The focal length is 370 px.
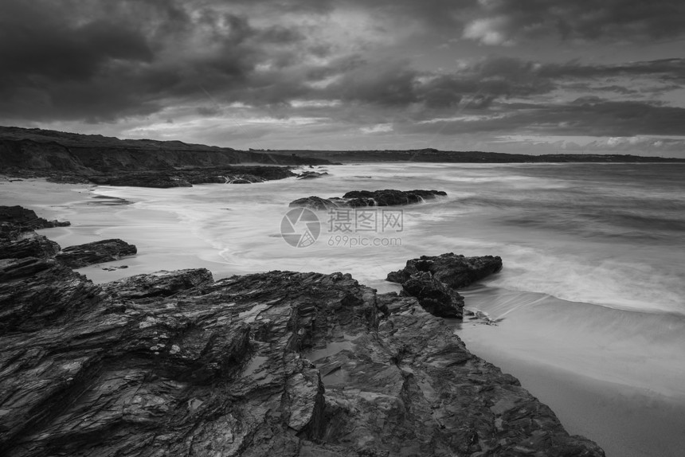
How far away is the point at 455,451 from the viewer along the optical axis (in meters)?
3.21

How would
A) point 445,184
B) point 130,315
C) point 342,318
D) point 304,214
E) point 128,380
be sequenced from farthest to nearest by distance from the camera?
point 445,184, point 304,214, point 342,318, point 130,315, point 128,380

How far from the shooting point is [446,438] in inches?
131

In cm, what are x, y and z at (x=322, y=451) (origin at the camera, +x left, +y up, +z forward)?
(15, -169, 278)

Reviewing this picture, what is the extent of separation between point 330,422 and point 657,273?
1096 centimetres

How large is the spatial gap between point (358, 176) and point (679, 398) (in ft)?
167

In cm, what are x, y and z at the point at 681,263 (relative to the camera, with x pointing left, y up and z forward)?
(-1014, -106, 1097)

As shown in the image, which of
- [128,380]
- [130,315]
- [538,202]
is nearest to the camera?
[128,380]

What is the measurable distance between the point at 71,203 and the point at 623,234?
87.0 feet

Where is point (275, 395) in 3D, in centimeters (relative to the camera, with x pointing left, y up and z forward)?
(59, -147, 323)

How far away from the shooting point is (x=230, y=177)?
40.2m

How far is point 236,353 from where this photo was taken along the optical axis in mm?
3598

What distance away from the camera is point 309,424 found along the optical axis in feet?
9.73

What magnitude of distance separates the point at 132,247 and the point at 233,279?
5491 millimetres

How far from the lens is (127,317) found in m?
3.64

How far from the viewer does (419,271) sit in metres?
7.74

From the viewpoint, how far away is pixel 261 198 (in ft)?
90.0

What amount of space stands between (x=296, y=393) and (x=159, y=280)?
3473 mm

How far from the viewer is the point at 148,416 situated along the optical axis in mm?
2809

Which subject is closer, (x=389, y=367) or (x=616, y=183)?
(x=389, y=367)

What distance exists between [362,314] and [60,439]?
358cm

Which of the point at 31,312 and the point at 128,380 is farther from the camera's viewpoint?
the point at 31,312
